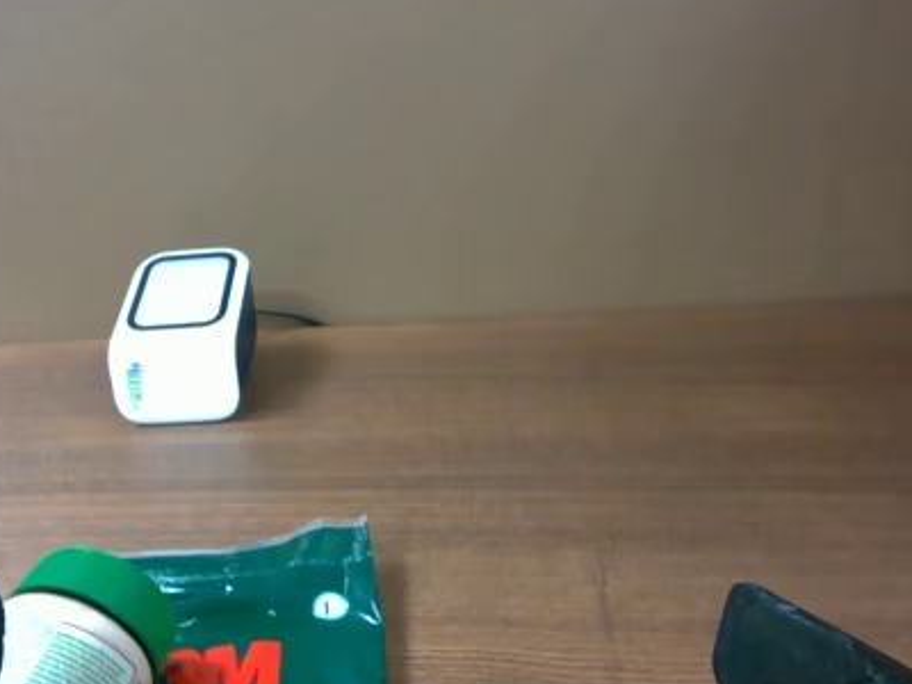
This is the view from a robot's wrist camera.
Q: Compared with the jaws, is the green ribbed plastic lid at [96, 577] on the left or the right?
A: left
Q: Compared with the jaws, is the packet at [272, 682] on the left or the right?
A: left
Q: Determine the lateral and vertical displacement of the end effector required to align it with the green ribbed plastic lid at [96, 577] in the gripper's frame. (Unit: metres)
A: left by 0.102 metres, down by 0.127 metres
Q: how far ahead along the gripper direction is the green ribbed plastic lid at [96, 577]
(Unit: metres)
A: 0.148 metres
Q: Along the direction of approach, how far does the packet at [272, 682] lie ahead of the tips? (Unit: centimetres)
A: 13.9 centimetres
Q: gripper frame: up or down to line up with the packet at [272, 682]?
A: down
